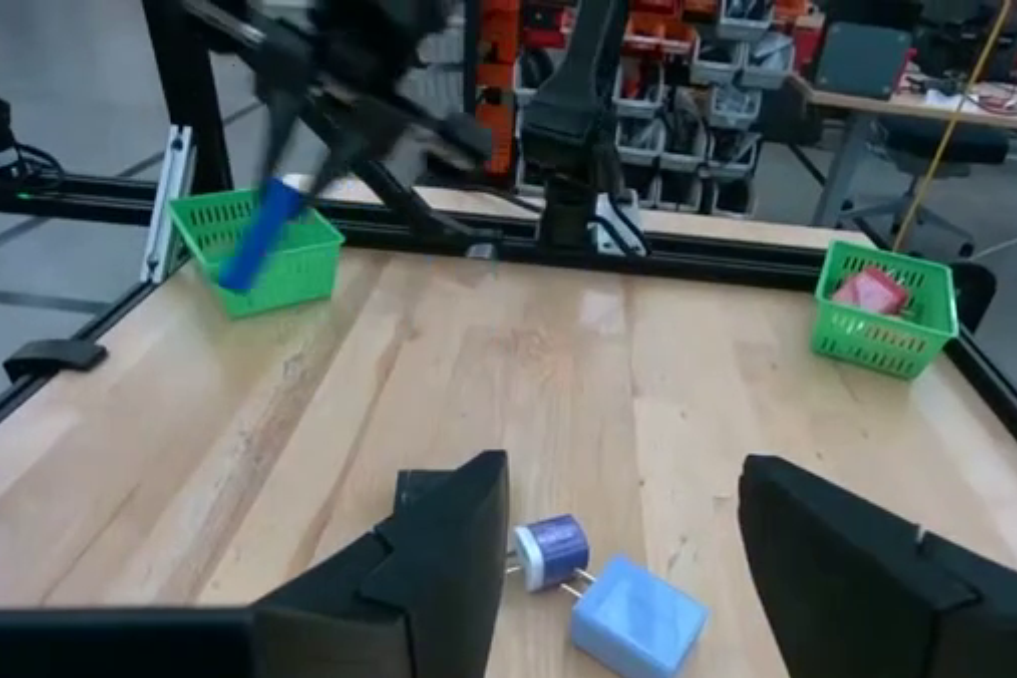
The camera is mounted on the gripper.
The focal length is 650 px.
the light-blue block width (real) - 5.6 cm
